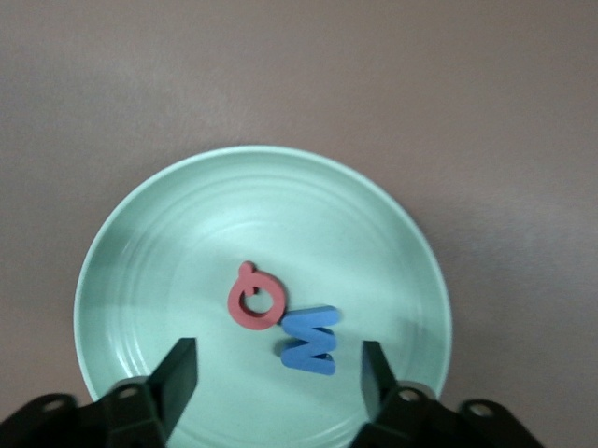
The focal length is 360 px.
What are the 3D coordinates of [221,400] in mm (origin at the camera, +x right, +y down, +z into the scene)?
(-48, 105, 218)

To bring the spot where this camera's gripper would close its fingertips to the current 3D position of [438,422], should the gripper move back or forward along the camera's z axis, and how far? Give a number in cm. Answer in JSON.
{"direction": "back", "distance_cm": 6.1}

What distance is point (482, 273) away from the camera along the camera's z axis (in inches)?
8.26

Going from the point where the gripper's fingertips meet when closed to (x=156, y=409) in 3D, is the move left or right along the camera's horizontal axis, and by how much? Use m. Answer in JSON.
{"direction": "left", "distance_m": 0.037}

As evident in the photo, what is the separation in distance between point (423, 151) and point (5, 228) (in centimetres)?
24.9

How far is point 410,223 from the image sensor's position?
17.9cm

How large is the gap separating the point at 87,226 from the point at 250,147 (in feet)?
0.374

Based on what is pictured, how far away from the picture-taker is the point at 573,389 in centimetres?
21.8

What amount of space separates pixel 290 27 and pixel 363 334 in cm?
17.6

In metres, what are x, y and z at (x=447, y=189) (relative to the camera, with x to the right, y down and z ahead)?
(0.082, -0.022, 0.204)

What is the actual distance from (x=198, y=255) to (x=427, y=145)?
0.143 metres

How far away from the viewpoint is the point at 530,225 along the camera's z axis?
0.205m

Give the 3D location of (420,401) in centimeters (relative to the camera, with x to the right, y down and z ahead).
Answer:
(3.5, 5.2, 10.7)

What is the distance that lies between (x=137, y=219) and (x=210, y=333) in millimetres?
78

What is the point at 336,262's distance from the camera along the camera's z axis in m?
0.204

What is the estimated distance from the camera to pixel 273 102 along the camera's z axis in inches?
7.90

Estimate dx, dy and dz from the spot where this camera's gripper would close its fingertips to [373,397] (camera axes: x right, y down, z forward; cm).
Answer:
(3.7, 0.2, -2.9)

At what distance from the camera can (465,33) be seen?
0.634 feet

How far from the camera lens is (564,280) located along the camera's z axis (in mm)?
209

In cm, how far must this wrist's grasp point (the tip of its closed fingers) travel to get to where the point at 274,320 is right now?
4.2

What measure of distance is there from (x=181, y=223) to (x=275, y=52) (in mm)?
107

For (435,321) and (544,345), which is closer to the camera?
(435,321)

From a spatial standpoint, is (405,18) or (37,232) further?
(37,232)

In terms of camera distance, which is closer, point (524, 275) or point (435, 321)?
point (435, 321)

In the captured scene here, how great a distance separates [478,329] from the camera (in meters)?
0.214
